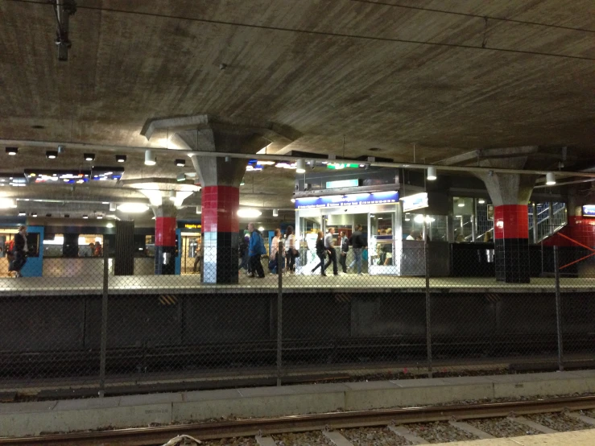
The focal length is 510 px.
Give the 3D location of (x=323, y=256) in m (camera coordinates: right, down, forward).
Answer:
(0.81, 1.04, 16.05)

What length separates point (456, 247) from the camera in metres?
19.8

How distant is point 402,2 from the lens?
23.7ft

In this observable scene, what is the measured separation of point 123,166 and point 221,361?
13.3 metres

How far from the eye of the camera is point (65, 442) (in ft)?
17.4

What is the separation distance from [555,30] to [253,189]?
64.3ft

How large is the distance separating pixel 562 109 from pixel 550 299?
15.0ft

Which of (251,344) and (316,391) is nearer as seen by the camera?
(316,391)

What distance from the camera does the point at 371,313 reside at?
409 inches

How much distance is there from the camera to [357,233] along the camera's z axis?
1686 centimetres

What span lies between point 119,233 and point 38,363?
9.80 metres

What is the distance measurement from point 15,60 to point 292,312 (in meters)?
6.99

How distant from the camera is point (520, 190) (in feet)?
55.8

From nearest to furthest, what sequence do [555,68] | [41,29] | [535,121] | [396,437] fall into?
[396,437], [41,29], [555,68], [535,121]

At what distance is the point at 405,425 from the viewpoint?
240 inches

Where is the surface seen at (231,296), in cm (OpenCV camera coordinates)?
(-126, 141, 981)

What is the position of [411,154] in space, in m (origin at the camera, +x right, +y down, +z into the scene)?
(3.98, -2.42, 18.02)

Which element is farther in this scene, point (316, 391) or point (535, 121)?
point (535, 121)

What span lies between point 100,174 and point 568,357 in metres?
14.5

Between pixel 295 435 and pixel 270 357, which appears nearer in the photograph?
pixel 295 435

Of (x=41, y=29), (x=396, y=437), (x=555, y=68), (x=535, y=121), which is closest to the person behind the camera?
(x=396, y=437)

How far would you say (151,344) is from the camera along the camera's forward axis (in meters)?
9.30

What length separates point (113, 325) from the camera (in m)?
9.27
